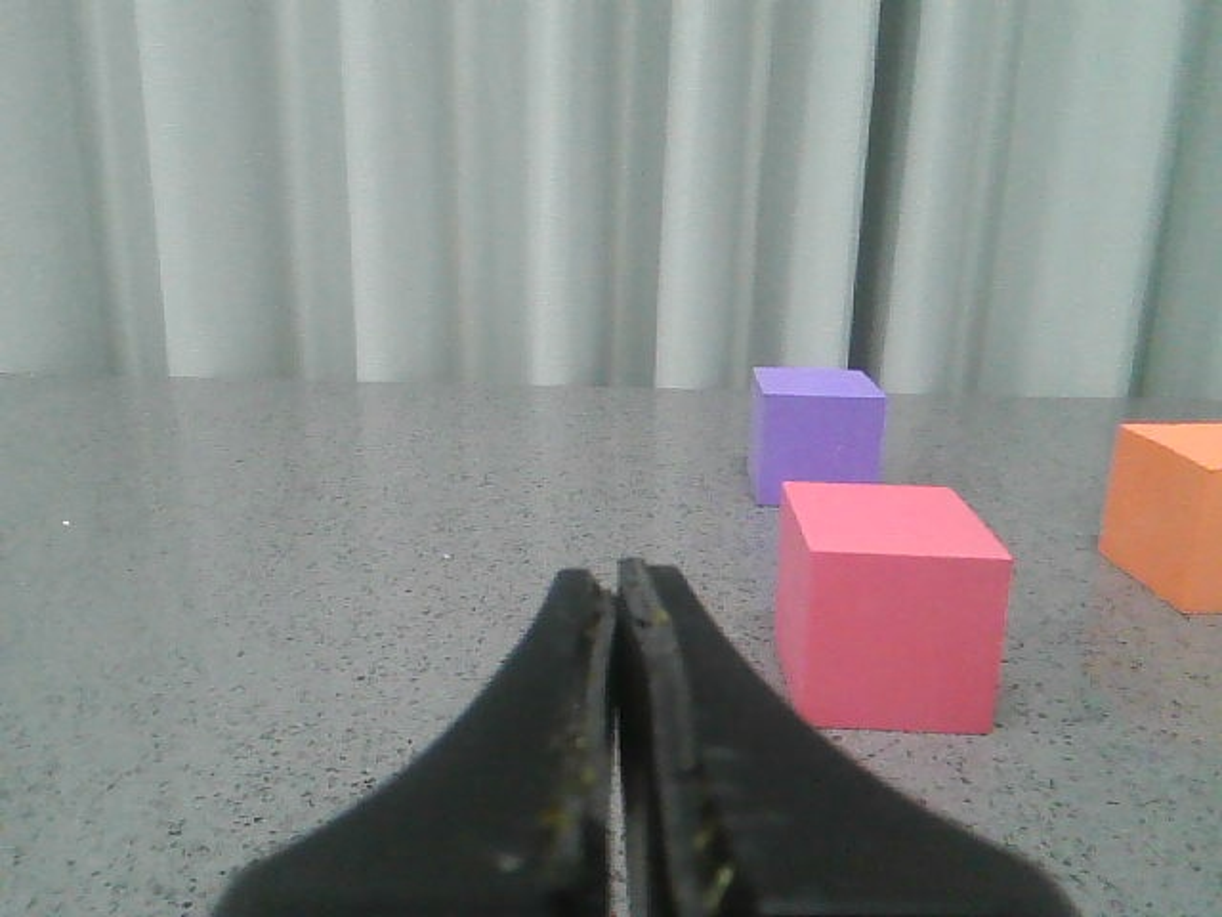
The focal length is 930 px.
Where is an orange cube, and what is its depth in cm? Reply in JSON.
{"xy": [1159, 533], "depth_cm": 39.2}
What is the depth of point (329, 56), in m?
0.68
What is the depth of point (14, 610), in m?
0.36
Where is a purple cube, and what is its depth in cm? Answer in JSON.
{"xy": [816, 419], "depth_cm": 46.9}
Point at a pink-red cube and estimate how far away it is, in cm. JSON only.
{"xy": [892, 574], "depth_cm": 28.1}
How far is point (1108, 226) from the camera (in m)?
0.68
